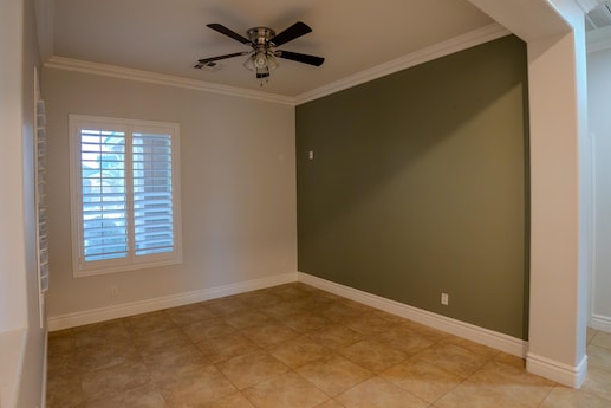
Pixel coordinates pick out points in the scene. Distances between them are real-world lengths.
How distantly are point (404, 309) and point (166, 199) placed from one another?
10.0 ft

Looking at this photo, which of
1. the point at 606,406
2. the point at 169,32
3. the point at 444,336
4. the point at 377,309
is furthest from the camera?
the point at 377,309

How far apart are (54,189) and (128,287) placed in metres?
1.32

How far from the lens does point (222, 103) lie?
4.33m

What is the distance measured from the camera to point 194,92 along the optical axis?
13.4ft

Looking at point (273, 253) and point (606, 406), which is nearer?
point (606, 406)

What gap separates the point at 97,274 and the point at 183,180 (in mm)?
1407

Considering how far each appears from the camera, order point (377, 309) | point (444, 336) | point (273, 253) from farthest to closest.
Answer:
point (273, 253)
point (377, 309)
point (444, 336)

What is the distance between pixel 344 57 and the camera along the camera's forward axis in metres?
3.45

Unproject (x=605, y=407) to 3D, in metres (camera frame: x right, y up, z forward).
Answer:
(1.94, -1.31, 2.24)

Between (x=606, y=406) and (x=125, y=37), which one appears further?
(x=125, y=37)

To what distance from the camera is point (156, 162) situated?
151 inches

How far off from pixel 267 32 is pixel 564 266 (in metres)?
2.89

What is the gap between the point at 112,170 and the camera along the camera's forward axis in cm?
354

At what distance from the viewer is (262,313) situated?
3837 mm

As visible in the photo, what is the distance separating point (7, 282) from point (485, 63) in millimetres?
3604

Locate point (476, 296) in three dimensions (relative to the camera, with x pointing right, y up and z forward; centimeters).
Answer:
(159, -85, 313)

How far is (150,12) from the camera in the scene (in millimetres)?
2449

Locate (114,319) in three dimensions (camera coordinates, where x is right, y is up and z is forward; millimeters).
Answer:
(-2146, -1288, 3639)

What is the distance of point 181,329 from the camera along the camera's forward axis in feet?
11.2

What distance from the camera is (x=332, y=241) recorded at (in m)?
4.55

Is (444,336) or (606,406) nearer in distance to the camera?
(606,406)

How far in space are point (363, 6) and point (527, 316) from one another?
2.84 meters
